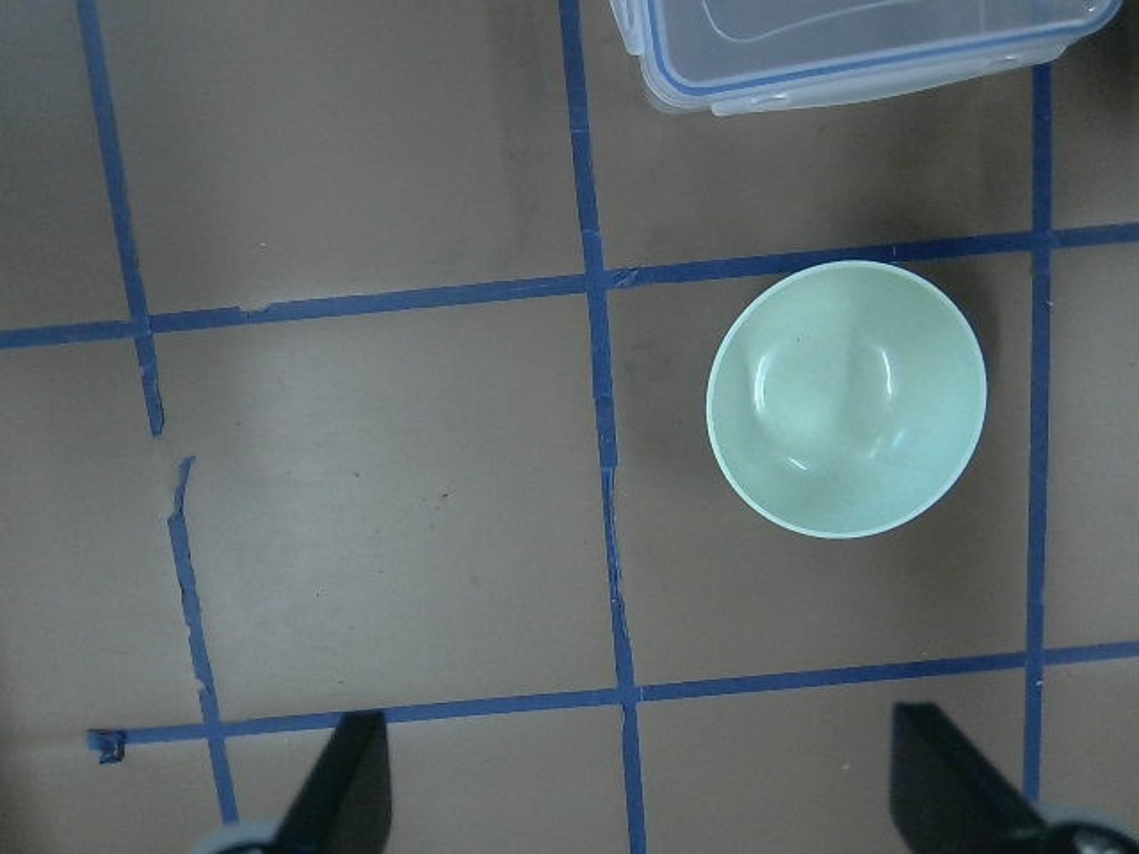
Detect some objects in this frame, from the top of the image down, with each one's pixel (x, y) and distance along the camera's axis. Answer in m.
- clear plastic container: [723, 57]; 0.349 m
- light green bowl: [846, 399]; 0.449 m

